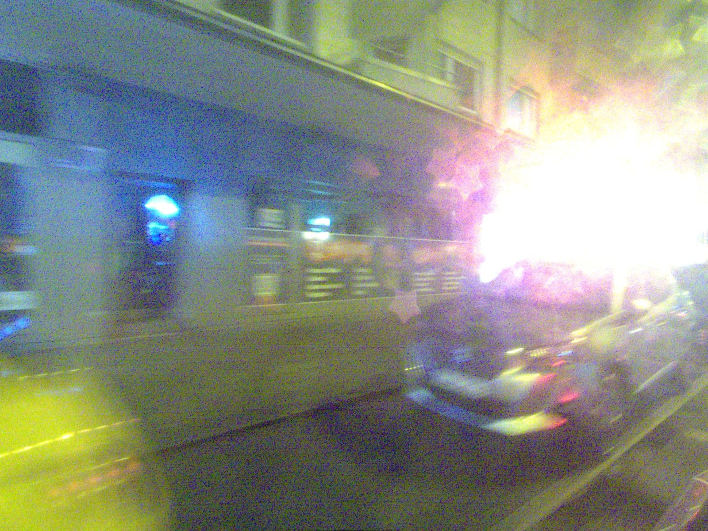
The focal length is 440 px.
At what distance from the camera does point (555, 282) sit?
4.57m

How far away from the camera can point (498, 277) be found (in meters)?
4.97

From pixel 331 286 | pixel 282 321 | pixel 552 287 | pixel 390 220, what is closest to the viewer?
pixel 552 287

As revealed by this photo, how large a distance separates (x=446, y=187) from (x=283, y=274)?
4.89 m

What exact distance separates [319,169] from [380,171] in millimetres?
1576

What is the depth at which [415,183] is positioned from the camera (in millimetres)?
9790

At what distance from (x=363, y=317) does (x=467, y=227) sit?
4.31 meters

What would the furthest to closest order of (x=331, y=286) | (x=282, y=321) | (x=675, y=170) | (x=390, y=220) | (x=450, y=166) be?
(x=675, y=170) → (x=390, y=220) → (x=450, y=166) → (x=331, y=286) → (x=282, y=321)

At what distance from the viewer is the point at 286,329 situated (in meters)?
7.18

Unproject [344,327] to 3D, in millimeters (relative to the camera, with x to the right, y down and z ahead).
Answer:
(-165, 1056, 7817)

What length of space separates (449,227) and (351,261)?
11.9 feet

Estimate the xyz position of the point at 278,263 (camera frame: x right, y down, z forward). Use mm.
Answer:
(-1309, -32, 7610)

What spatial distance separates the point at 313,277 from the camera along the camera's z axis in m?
8.07

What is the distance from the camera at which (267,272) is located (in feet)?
24.6

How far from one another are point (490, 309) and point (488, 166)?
8013 millimetres

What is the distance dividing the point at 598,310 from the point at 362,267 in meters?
5.49

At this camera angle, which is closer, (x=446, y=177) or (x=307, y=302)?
(x=307, y=302)

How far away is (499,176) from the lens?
11.9 m

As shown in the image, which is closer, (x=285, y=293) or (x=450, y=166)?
(x=285, y=293)

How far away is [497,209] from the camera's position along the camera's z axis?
11.9 meters

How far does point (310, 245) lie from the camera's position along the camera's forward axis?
801cm

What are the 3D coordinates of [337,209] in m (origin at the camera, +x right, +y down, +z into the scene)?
(-0.60, -1.89, 15.57)

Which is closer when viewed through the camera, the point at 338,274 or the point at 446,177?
the point at 338,274
